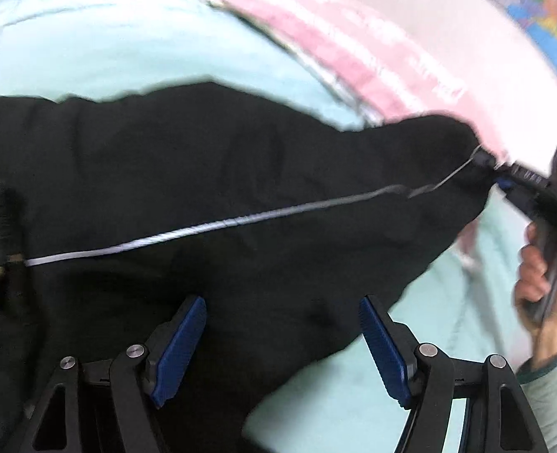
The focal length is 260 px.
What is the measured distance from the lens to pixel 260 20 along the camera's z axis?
14.46 inches

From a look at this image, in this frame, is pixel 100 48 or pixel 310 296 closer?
pixel 310 296

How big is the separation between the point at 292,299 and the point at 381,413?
11.2cm

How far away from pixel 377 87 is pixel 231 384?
0.42m

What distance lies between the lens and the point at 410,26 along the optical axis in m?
0.51

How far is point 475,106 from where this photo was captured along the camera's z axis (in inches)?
14.99

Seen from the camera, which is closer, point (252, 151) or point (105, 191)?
point (105, 191)

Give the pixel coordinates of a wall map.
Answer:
(553, 27)

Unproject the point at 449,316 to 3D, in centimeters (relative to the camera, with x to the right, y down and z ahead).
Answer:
(19.2, 10.2, 23.3)

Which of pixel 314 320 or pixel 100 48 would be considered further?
pixel 100 48

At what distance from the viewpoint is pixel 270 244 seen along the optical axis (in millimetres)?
143

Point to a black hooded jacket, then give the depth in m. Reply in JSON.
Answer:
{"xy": [190, 178], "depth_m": 0.139}

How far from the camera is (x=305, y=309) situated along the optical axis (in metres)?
0.13

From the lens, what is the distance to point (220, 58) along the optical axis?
0.879 ft

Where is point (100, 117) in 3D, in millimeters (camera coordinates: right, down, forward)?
(-119, -72, 131)

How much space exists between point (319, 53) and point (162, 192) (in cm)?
37.8

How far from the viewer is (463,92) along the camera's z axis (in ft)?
1.24

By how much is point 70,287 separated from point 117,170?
0.222 ft

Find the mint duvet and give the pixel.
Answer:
[102,36]

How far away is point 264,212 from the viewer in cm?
15.1
